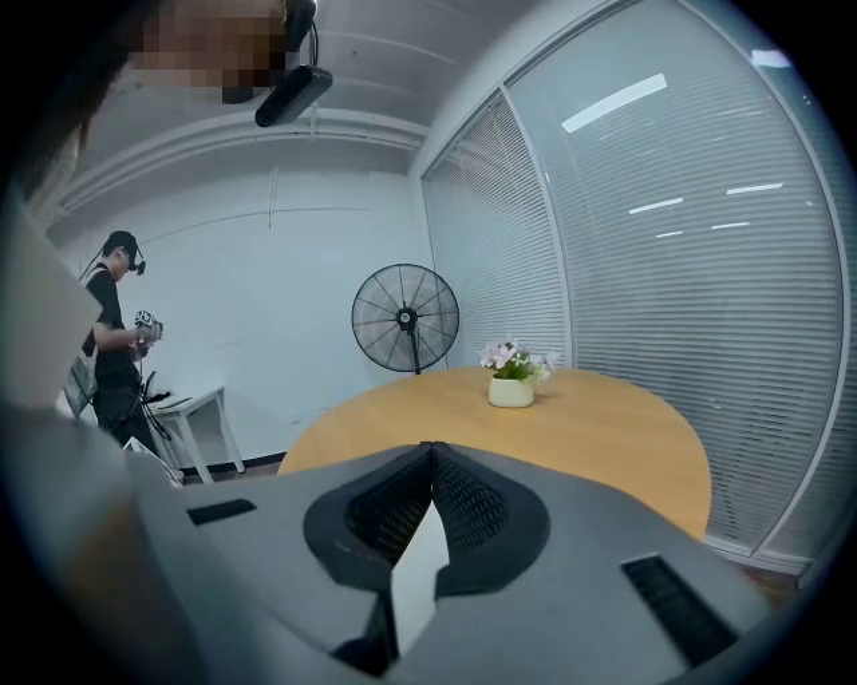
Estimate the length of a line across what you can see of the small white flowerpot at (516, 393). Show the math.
Real size ≈ 11.7 cm
Edge pixels: (489, 391), (533, 395)
Size in pixels = √((533 − 489)² + (395 − 391)²) = 44 px
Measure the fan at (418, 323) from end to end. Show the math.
Real size ≈ 75.6 cm
Edge pixels: (358, 294), (453, 341)
Size in pixels = √((453 − 358)² + (341 − 294)²) = 106 px
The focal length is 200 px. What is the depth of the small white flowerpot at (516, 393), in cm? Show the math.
Distance = focal length × real size / size in pixels = 200 × 11.7 / 44 = 53.2 cm
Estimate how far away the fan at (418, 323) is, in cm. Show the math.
Distance = focal length × real size / size in pixels = 200 × 75.6 / 106 = 142.6 cm
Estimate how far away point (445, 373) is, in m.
0.925
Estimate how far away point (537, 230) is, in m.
0.834
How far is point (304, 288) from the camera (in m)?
1.439
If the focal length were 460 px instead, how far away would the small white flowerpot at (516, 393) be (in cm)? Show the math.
Distance = focal length × real size / size in pixels = 460 × 11.7 / 44 = 122.3 cm
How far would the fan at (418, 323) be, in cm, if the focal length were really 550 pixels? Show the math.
Distance = focal length × real size / size in pixels = 550 × 75.6 / 106 = 392.3 cm
